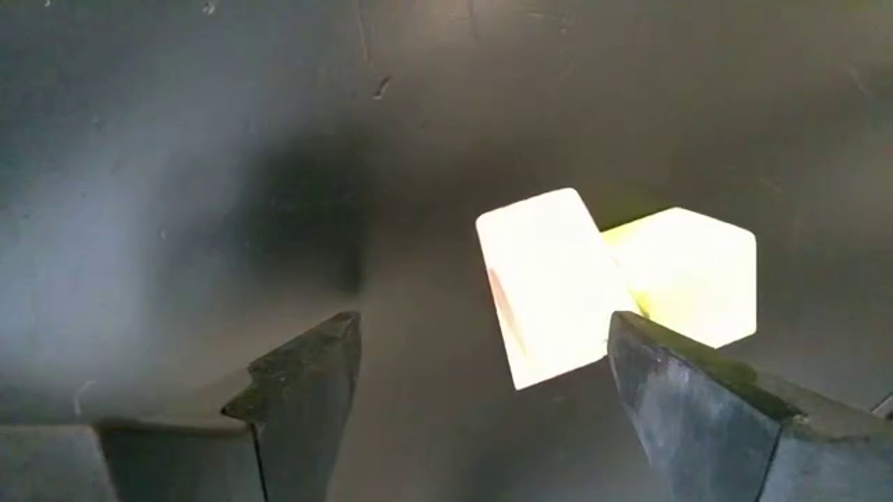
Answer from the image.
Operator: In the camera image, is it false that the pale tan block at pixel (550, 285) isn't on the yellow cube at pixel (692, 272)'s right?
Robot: no
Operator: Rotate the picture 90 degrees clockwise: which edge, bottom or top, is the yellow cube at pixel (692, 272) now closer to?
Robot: bottom
